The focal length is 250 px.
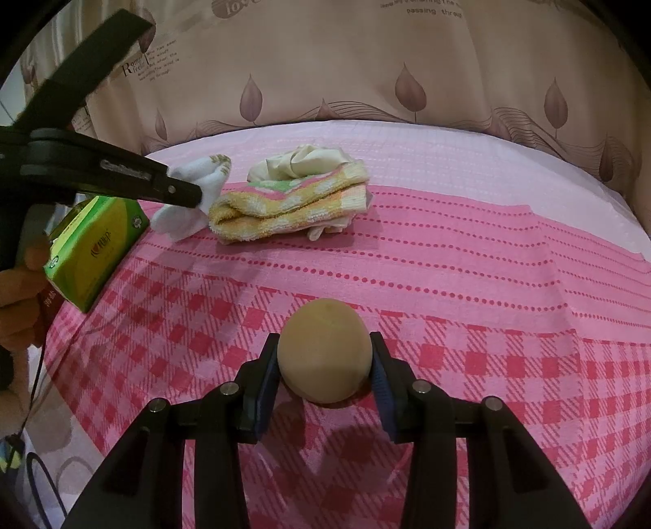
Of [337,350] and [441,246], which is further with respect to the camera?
[441,246]

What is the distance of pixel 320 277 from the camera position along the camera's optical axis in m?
0.160

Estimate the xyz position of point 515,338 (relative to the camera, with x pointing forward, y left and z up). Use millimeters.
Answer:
(111, -110, -36)

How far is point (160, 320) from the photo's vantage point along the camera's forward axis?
0.152 metres

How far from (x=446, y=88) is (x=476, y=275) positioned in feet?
0.993

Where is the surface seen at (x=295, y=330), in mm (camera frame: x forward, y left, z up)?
(96, 12, -21)

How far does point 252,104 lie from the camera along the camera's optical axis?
1.216 ft

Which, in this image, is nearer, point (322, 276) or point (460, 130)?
point (322, 276)

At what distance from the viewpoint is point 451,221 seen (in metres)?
0.179

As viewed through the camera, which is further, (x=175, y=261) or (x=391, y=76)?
(x=391, y=76)

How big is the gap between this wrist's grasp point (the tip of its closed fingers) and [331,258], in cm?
6.2

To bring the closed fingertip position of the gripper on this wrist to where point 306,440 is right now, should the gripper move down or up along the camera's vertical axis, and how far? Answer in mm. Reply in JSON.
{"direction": "down", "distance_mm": 40}

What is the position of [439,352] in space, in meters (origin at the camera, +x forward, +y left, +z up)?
(0.116, -0.059, -0.039)

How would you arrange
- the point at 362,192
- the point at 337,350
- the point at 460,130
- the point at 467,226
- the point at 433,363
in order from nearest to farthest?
the point at 337,350
the point at 433,363
the point at 362,192
the point at 467,226
the point at 460,130

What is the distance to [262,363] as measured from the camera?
0.297ft

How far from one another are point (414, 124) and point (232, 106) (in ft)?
1.101

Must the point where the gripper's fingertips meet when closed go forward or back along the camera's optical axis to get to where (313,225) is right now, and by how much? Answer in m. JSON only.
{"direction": "forward", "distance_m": 0.029}

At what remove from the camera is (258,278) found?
16.5 centimetres

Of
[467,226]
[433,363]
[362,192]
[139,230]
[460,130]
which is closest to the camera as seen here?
[433,363]

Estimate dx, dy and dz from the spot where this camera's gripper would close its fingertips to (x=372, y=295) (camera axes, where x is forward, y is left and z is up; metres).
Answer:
(0.017, -0.027, 0.025)

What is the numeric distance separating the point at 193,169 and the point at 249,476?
0.205 metres

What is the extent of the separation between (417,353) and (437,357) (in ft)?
0.036

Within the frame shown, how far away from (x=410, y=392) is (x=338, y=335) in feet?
0.111

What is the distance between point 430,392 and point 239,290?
13.1cm

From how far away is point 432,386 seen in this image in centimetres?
7.5

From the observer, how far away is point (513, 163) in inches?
9.40

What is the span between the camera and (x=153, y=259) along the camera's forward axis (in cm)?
19.4
